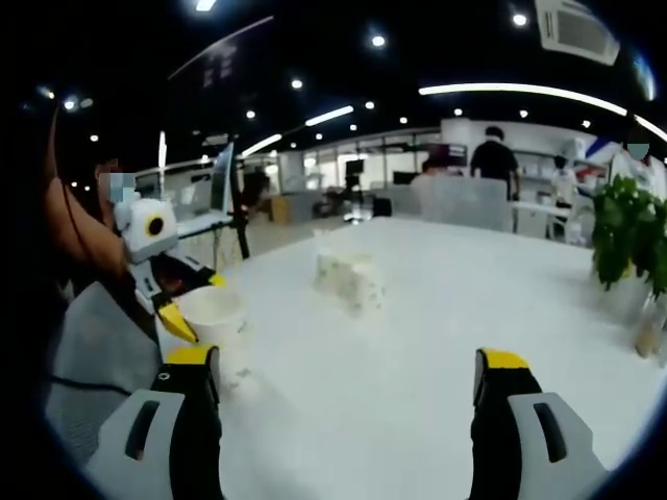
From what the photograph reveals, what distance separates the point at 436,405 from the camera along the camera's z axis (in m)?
0.184

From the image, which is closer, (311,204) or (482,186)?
(482,186)

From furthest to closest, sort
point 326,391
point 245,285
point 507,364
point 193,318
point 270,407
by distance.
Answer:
point 245,285
point 326,391
point 270,407
point 193,318
point 507,364

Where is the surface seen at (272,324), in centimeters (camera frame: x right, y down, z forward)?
(-12.6, 12.5, 35.7)

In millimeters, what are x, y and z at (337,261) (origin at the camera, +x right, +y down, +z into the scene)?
(-14, 17, 413)

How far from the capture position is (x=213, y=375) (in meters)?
0.070

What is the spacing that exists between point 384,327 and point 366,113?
218.28 inches

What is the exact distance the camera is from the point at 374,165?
5.359 meters

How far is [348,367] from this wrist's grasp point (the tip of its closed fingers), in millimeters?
162

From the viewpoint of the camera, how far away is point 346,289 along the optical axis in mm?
373

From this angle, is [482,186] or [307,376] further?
[482,186]

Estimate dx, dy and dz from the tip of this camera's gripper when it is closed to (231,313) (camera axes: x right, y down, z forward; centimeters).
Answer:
(-13.3, 1.0, 8.2)

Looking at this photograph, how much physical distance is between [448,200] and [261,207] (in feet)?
16.878

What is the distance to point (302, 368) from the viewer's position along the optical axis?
260 millimetres

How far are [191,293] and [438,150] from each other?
123.52 inches

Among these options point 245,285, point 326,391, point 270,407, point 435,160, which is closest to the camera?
point 270,407

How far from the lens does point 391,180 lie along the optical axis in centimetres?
534.3

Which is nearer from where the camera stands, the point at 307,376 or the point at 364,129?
the point at 307,376

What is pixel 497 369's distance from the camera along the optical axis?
69mm

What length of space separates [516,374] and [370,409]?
0.597ft

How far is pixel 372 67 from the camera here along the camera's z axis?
2490mm

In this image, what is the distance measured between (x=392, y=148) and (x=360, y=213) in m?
1.911

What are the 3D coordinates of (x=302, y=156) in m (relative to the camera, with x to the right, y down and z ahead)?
(-1.090, -2.507, 5.300)

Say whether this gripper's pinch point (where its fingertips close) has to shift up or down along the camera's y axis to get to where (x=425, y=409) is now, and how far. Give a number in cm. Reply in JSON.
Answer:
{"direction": "down", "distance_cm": 11.4}

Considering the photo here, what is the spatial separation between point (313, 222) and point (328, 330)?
16.261ft

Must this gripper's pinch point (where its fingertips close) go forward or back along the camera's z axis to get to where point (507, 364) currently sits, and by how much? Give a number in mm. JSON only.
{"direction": "back", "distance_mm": 57}

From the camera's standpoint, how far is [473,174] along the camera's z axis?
2037 millimetres
